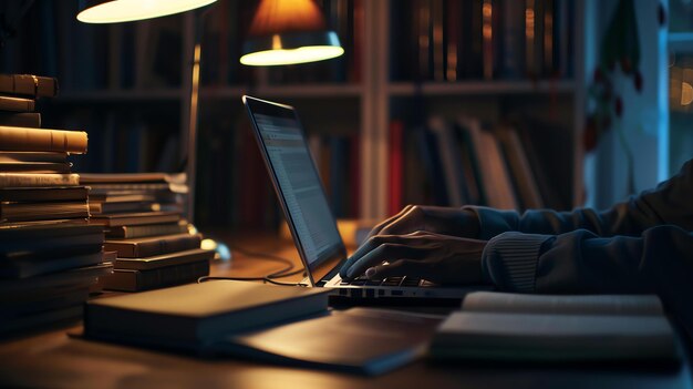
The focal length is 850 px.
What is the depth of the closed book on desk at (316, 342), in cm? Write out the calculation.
Endpoints: (224, 341), (425, 352)
True span ≈ 17.8 cm
Span in pixels = √((425 - 224)² + (352 - 341)²) = 201 px
Depth = focal length · true span / span in pixels = 850 · 17.8 / 201 = 75.3 cm
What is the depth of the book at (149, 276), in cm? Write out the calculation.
Endpoints: (103, 282), (209, 272)
True span ≈ 14.5 cm
Span in pixels = √((209 - 103)² + (282 - 272)²) = 106 px
Depth = focal length · true span / span in pixels = 850 · 14.5 / 106 = 116.3 cm
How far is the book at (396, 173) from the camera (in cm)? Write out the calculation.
Endpoints: (396, 120), (394, 213)
True span ≈ 27.6 cm
Span in pixels = √((396 - 394)² + (213 - 120)²) = 93 px
Depth = focal length · true span / span in pixels = 850 · 27.6 / 93 = 252.3 cm
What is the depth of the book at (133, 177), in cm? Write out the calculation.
Endpoints: (79, 178), (187, 177)
True span ≈ 17.1 cm
Span in pixels = √((187 - 79)² + (178 - 177)²) = 108 px
Depth = focal length · true span / span in pixels = 850 · 17.1 / 108 = 134.6 cm
